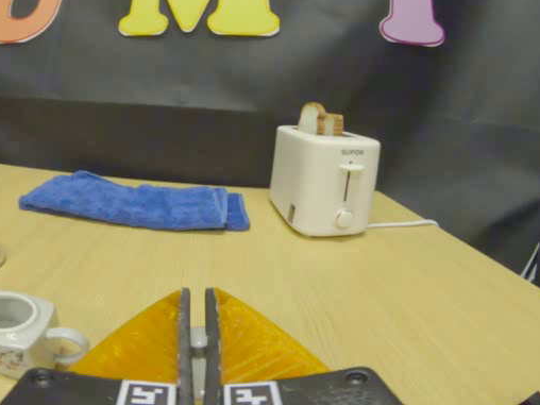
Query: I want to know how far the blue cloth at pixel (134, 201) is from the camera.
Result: approx. 538 mm
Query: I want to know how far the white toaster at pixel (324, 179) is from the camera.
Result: approx. 474 mm
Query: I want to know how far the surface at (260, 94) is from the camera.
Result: approx. 676 mm
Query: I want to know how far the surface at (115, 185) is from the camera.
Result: approx. 585 mm
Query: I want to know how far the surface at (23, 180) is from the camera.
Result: approx. 614 mm
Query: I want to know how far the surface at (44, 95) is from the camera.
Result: approx. 673 mm
